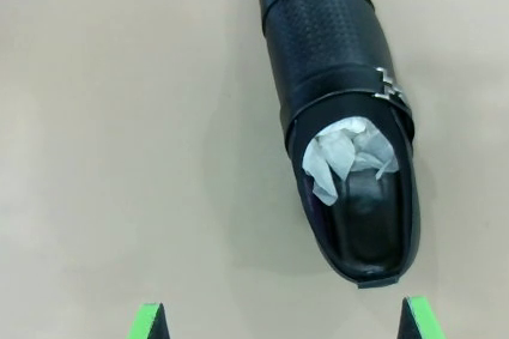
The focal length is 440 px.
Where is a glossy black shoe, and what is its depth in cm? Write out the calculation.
Position in the image: (327, 44)
Edge pixels: (281, 115), (401, 91)
Size in pixels = sqrt((401 - 281)^2 + (115 - 91)^2) = 122 px
Physical size: about 7.7 cm
Distance from the camera = focal length * physical size / size in pixels = 440 * 7.7 / 122 = 27.8 cm
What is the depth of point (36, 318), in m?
0.423
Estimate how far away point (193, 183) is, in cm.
36.6
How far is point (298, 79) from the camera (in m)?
0.269
